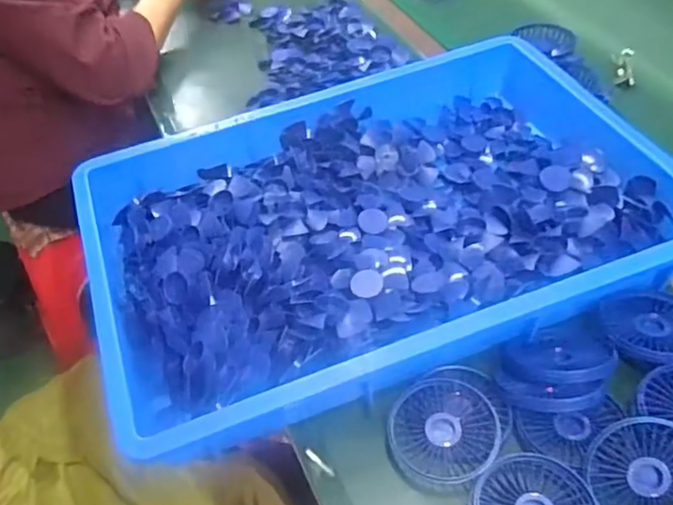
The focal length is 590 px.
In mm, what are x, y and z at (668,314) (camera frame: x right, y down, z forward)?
(294, 56, 544)

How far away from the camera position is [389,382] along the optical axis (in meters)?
0.512

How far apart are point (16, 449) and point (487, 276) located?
3.004 feet

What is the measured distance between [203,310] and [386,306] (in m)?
0.170

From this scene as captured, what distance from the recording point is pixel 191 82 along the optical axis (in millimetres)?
956

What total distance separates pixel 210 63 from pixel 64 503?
0.779m

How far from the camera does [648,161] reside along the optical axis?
59.6cm

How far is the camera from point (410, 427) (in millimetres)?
500

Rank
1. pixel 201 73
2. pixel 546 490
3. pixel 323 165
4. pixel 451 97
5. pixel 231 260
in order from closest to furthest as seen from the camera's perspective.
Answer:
1. pixel 546 490
2. pixel 231 260
3. pixel 323 165
4. pixel 451 97
5. pixel 201 73

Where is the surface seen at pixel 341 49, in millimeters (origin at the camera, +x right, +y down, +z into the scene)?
(6, -281, 843)

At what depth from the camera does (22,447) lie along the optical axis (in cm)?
102.6

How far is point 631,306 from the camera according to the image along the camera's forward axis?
1.776ft

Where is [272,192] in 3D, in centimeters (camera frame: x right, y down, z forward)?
(-7.2, -6.5, 65.3)

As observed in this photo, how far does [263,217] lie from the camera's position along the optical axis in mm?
614

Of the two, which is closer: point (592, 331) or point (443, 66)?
point (592, 331)

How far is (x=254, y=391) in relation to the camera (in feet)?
1.604

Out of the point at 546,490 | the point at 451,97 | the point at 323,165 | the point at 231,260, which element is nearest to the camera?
the point at 546,490

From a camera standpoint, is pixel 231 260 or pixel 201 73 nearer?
pixel 231 260

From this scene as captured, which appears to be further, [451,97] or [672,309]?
[451,97]

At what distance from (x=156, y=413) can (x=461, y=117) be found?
508 millimetres

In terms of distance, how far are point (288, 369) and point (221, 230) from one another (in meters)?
0.182

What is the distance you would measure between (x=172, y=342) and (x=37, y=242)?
2.106 feet

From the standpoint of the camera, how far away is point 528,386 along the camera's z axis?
1.685ft
